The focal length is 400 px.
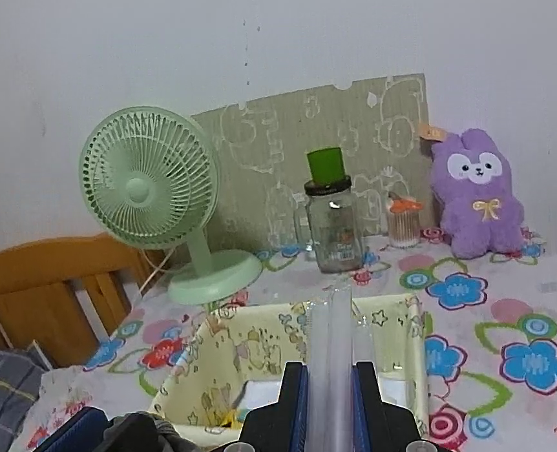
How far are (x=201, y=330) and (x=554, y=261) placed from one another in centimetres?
48.7

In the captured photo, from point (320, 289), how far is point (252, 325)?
0.747 feet

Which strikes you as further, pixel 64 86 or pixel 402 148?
pixel 64 86

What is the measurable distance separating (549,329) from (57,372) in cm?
87.7

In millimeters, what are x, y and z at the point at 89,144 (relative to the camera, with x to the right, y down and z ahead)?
(-272, -121, 519)

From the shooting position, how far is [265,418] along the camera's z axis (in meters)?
0.088

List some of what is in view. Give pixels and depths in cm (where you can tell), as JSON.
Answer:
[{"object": "yellow cartoon-print fabric bin", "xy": [207, 368], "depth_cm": 33.6}, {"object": "clear plastic bag", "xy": [330, 413]}]

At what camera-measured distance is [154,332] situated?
0.563m

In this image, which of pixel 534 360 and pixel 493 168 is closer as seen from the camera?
pixel 534 360

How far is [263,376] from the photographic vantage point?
1.253 ft

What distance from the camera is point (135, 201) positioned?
52.5cm

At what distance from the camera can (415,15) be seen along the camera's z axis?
0.578 meters

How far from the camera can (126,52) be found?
2.241ft

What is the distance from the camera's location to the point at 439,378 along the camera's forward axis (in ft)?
1.118

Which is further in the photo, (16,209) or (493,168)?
(16,209)

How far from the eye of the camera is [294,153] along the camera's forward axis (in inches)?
27.67

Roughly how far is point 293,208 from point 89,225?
1.517ft

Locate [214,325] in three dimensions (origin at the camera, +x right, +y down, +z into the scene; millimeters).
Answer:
(-62, 92, 362)
